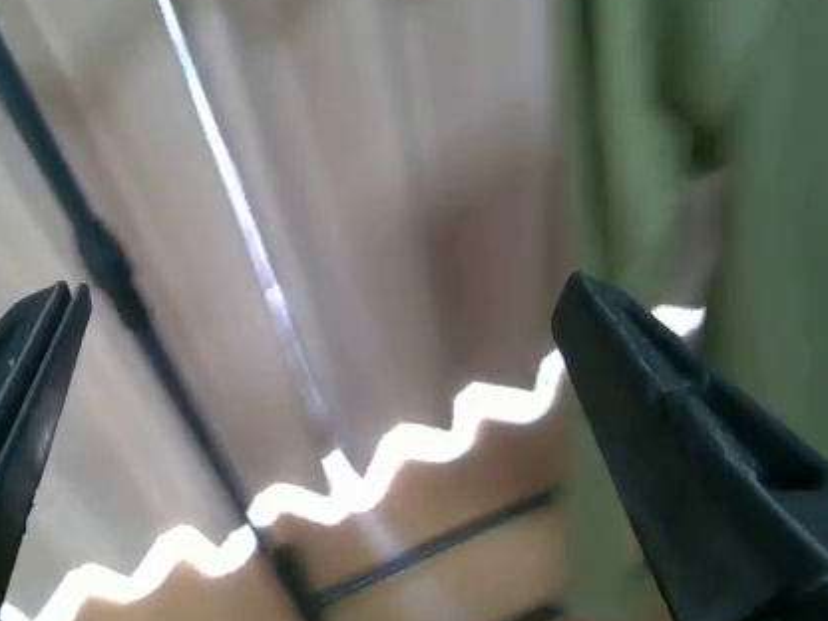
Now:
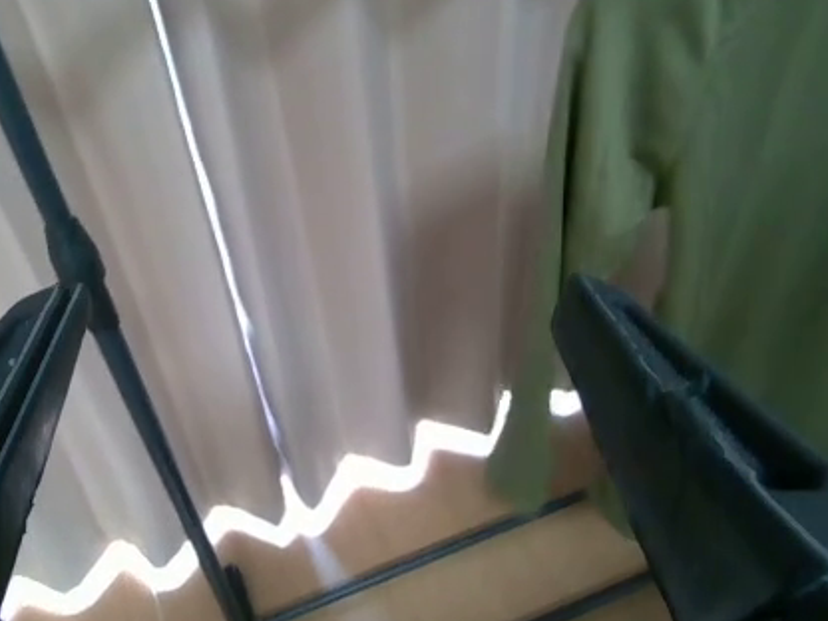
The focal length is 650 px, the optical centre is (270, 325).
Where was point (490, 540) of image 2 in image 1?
[545, 506]
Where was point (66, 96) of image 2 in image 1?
[84, 97]
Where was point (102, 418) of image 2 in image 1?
[147, 409]
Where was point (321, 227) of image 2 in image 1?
[349, 205]
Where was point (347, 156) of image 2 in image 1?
[369, 130]
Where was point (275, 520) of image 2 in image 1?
[325, 499]
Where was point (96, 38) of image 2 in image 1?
[108, 37]
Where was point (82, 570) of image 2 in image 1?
[138, 557]
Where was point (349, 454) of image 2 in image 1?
[393, 427]
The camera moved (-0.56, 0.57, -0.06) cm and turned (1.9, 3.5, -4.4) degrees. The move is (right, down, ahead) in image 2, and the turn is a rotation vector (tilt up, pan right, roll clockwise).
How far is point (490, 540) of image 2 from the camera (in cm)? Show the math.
Match in image 1: (545, 506)
Lens distortion: small
Without the rotation = (545, 506) rotated by (-1.9, -3.5, 4.4) degrees = (487, 544)
Disparity in y = 544 - 540 = 4 px, too small to triangulate
Depth by eye: about 104.1 cm
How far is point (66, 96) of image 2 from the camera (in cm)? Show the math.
Match in image 1: (84, 97)
Lens distortion: small
Without the rotation = (84, 97) rotated by (-1.9, -3.5, 4.4) degrees = (60, 102)
Disparity in x = 60 - 66 = -6 px, too small to triangulate
Depth by eye: about 57.4 cm
